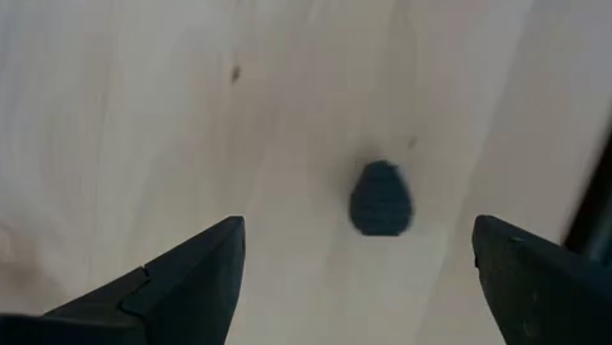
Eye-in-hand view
What distance is there between pixel <314, 86> and pixel <331, 255>?
(A) 68 millimeters
(B) 20 millimeters
(C) 37 millimeters
(D) 11 millimeters
(A) 68 millimeters
the camera and pixel <314, 86> more than 60 millimeters apart?
(A) Yes
(B) No
(A) Yes
Please report the distance between the lens and pixel <56, 270>.
(A) 701 millimeters
(B) 167 millimeters
(C) 342 millimeters
(B) 167 millimeters
Work out how far pixel <56, 270> is from pixel <279, 231>.
(A) 92 millimeters
(B) 48 millimeters
(A) 92 millimeters
